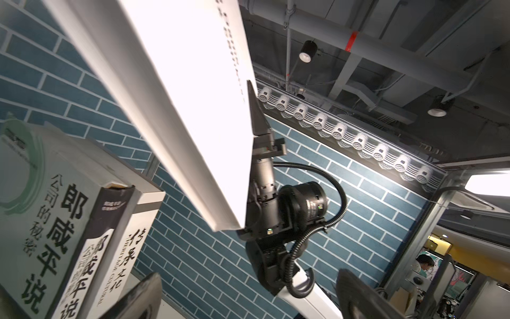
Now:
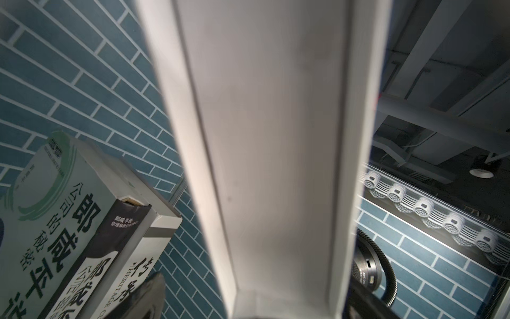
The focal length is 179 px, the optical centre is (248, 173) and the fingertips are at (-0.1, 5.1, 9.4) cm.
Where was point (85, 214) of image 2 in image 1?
[74, 203]
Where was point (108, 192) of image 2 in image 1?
[90, 182]
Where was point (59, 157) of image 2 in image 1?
[24, 149]
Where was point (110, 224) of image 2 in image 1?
[101, 209]
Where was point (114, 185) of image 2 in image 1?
[94, 173]
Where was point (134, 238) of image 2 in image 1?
[125, 216]
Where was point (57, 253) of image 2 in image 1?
[57, 238]
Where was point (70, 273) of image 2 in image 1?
[76, 253]
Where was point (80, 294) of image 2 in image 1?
[89, 266]
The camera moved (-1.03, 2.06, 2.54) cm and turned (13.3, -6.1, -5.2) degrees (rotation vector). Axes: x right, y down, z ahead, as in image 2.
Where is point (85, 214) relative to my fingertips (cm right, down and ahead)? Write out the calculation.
Same point in image 1: (74, 203)
Lens distortion: small
With the camera's turn undone = (74, 203) rotated by (-13.3, 6.1, 5.2) degrees = (96, 228)
Shift in y = 228 - 214 = 14 px
Pixels from centre = 228 - 173 = 55 px
Depth = (focal length * move down - pixels from centre * move ahead) / shift = (179 * 2.06 - 55 * 2.54) / 14 = (368.74 - 139.7) / 14 = 229.04 / 14 = 16.4 cm
Right of the camera ≈ -14.9 cm
Down from the camera ≈ 3.4 cm
Offset = (right, down, depth) - fingertips = (-14.9, 3.4, 16.4) - (-0.1, 5.1, 9.4) = (-14.8, -1.7, 7.0) cm
Is that point where the fingertips would close? no
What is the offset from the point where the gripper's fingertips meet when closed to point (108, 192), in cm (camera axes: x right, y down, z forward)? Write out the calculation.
Same point in image 1: (90, 182)
Lens distortion: small
With the camera's turn undone = (90, 182) rotated by (-13.3, 6.1, 5.2) degrees = (115, 209)
Shift in y = 209 - 192 = 17 px
Pixels from centre = 209 - 173 = 36 px
Depth = (focal length * move down - pixels from centre * move ahead) / shift = (179 * 2.06 - 36 * 2.54) / 17 = (368.74 - 91.44) / 17 = 277.3 / 17 = 16.3 cm
Right of the camera ≈ -12.7 cm
Down from the camera ≈ 1.5 cm
Offset = (right, down, depth) - fingertips = (-12.7, 1.5, 16.3) - (-0.1, 5.1, 9.4) = (-12.6, -3.6, 6.9) cm
Is that point where the fingertips would close? no
